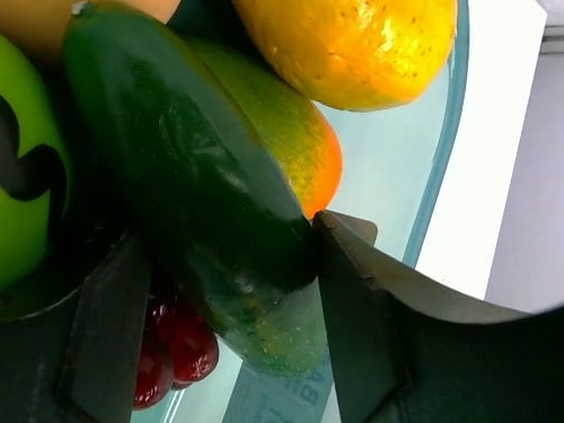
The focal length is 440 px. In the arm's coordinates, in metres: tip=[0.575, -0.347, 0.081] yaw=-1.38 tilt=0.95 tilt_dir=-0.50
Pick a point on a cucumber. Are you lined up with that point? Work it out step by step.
Cucumber: at (220, 219)
Going straight down, the gripper lands at: (143, 190)
Error right in the picture ≈ -0.033 m (measured in the arm's xy plane; from this camera angle, the point appears right of the landing spot)
Error up in the picture ≈ 0.017 m (measured in the arm's xy plane; from this camera angle, the point appears below the landing spot)
Picture right, in the arm's axes = (cos(yaw), sin(yaw)) = (cos(-1.38), sin(-1.38)) = (0.190, -0.982)
Picture up, in the arm's axes = (-sin(yaw), cos(yaw)) = (0.982, 0.190)
Move = error right × picture right + error up × picture up = -0.033 × (0.190, -0.982) + 0.017 × (0.982, 0.190) = (0.010, 0.036) m
Goal = tip + move = (0.575, -0.347) + (0.010, 0.036) = (0.585, -0.311) m
Length of the move = √(0.010² + 0.036²) = 0.037 m
Lined up (within 0.02 m)? 0.037 ≥ 0.02, so no
